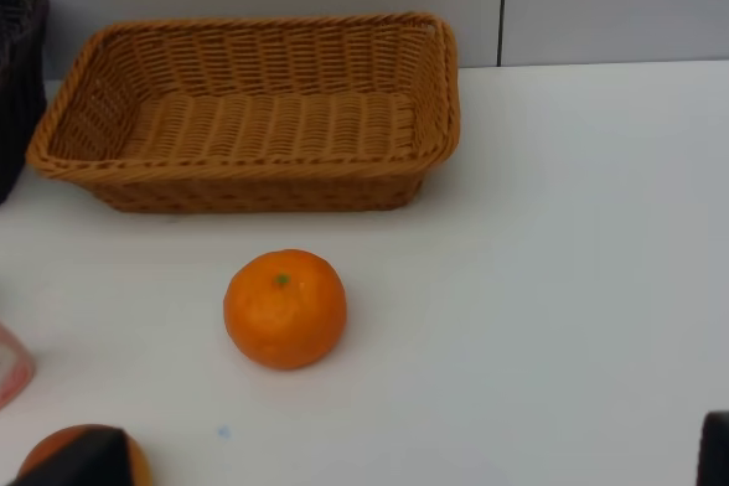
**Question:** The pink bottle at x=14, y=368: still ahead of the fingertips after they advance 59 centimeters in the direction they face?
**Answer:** No

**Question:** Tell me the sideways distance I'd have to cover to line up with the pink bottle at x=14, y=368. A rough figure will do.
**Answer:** Estimate: 0.23 meters left.

